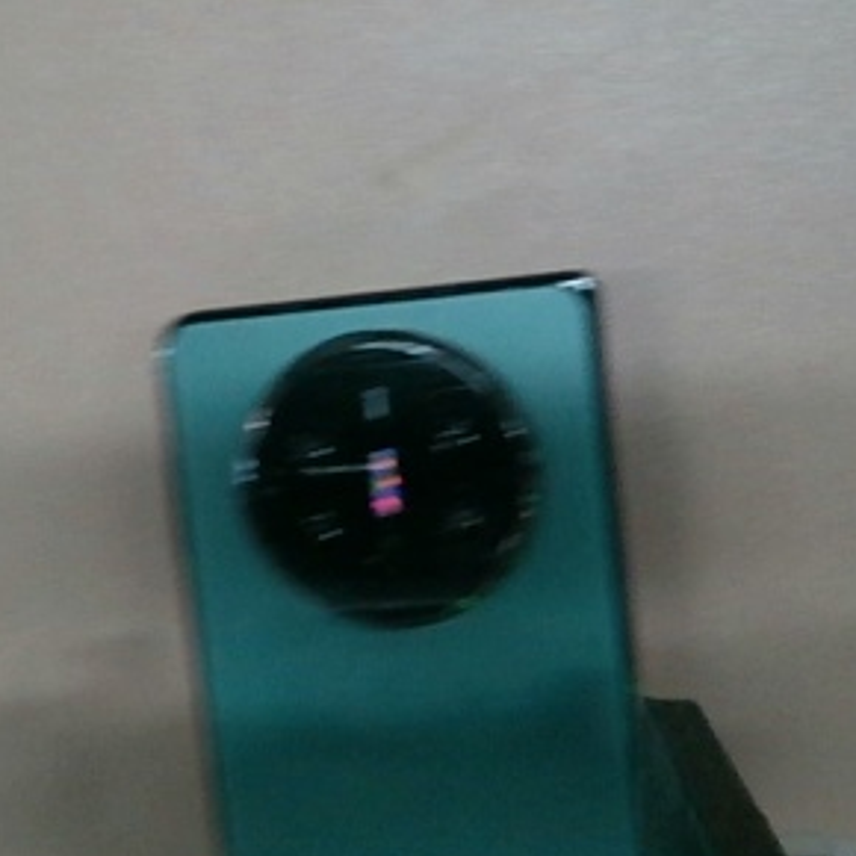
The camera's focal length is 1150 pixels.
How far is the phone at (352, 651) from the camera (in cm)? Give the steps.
Actual size ~ 6.7 cm
Edge pixels: (201, 666), (627, 625)
Apparent size = sqrt((627 - 201)**2 + (666 - 625)**2) = 428 px
Depth = focal length * actual size / apparent size = 1150 * 6.7 / 428 = 18.0 cm
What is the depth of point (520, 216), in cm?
18.7
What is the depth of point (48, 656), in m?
0.198
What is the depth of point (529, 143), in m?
0.187
